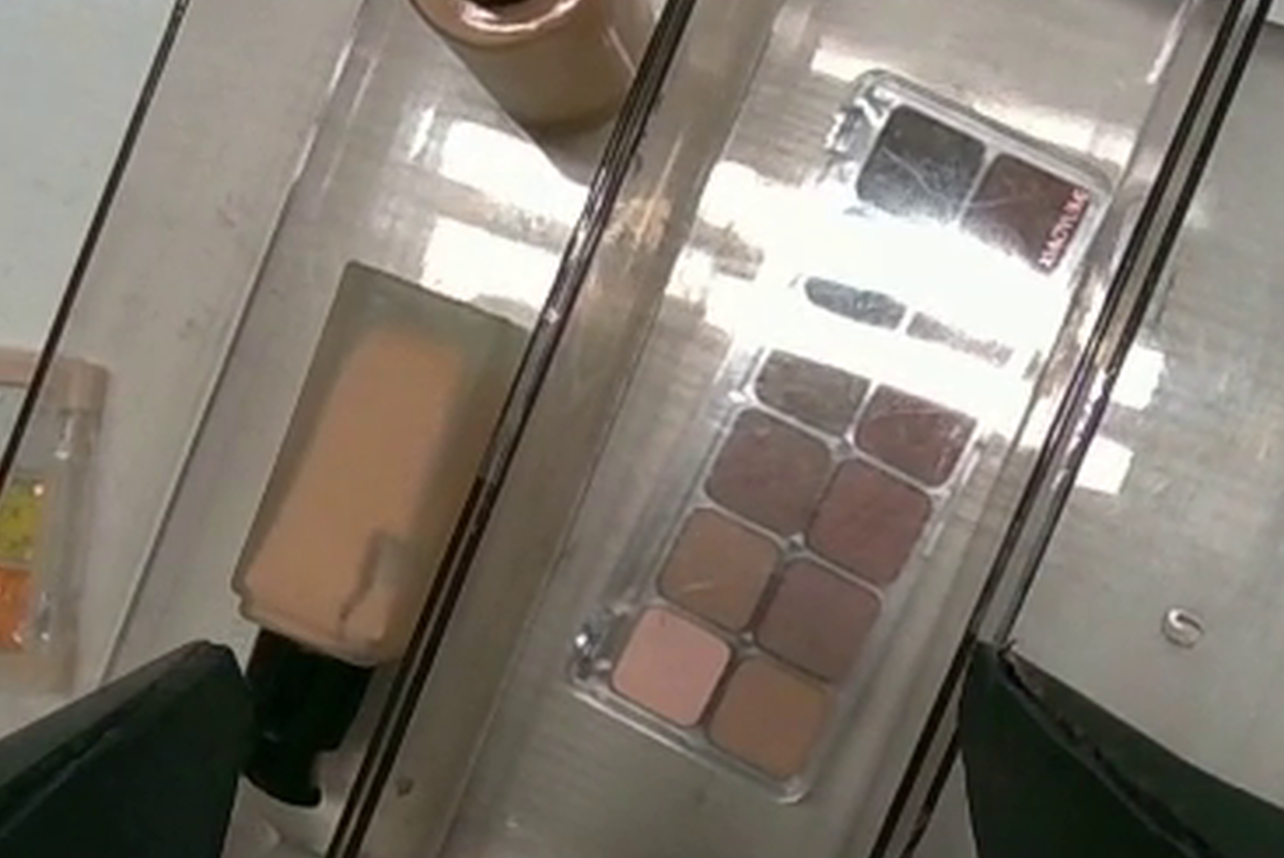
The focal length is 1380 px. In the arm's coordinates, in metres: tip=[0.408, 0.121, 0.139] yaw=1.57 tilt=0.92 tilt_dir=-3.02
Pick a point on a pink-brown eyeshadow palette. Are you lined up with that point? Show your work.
Pink-brown eyeshadow palette: pixel (886, 351)
Spot straight below the gripper: (722, 629)
Gap right in the image: about 0.032 m
Gap up in the image: about 0.054 m
Image right, in the arm's axes = (cos(yaw), sin(yaw)) = (cos(1.57), sin(1.57)) = (0.001, 1.000)
Image up, in the arm's axes = (-sin(yaw), cos(yaw)) = (-1.000, 0.001)
Move = gap right * image right + gap up * image up = 0.032 * (0.001, 1.000) + 0.054 * (-1.000, 0.001) = (-0.054, 0.032) m
New position = tip + move = (0.408, 0.121) + (-0.054, 0.032) = (0.354, 0.153) m
Distance to move = sqrt((-0.054)^2 + 0.032^2) = 0.063 m
Lined up (within 0.02 m)? 0.063 >= 0.02, so no
